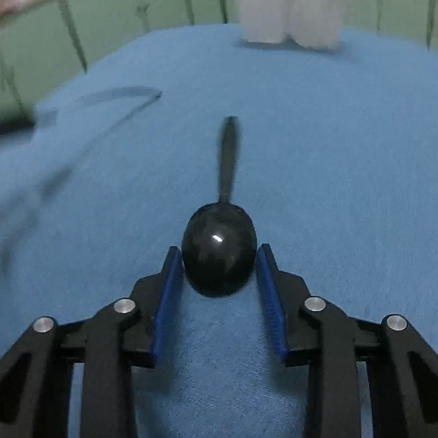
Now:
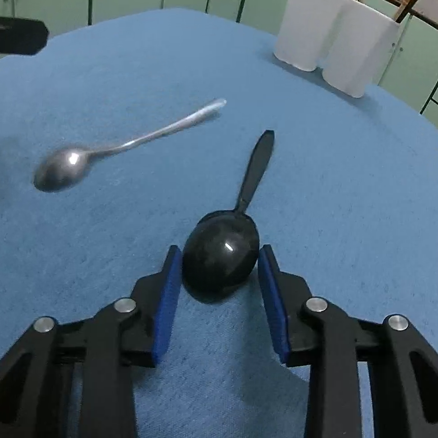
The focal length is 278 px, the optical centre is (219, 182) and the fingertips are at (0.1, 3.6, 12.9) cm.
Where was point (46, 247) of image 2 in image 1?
[74, 264]
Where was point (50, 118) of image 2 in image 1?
[58, 162]
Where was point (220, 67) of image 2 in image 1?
[195, 69]
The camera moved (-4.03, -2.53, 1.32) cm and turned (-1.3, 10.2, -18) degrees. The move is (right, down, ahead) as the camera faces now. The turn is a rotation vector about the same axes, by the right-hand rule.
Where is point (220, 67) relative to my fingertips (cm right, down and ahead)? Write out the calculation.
Same point in image 1: (195, 69)
Lens distortion: small
Corrected for the turn = (195, 69) rotated by (1.3, -10.2, 18) degrees = (183, 50)
Parallax in x = 183 - 220 = -37 px
Pixels from centre = 183 - 219 = -36 px
Depth = (focal length * move right - pixels from centre * move ahead) / parallax = (278 * (-4.03) - (-36) * 1.32) / (-37) = (-1120.34 - (-47.52)) / (-37) = -1072.82 / (-37) = 29.0 cm
Right of the camera ≈ 0.1 cm
Down from the camera ≈ -12.7 cm
From the fingertips = (right, down, depth) - fingertips = (0.1, -12.7, 29.0) - (0.1, 3.6, 12.9) = (0.0, -16.3, 16.1) cm
Would the fingertips close on that exact spot? no
